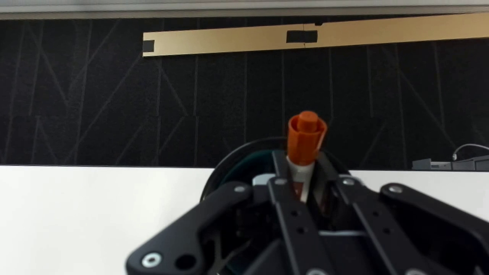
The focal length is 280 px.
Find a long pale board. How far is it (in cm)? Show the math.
Position in the image: (450, 27)
Opposite edges: (315, 24), (316, 47)
Apparent span = sqrt((316 - 315)^2 + (47 - 24)^2) = 23 px
True span ≈ 9.7 cm
Distance = focal length * true span / apparent span = 280 * 9.7 / 23 = 118.1 cm
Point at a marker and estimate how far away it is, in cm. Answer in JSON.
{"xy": [308, 127], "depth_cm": 14.4}
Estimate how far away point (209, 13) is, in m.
1.147
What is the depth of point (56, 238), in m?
0.266
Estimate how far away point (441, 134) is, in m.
1.028
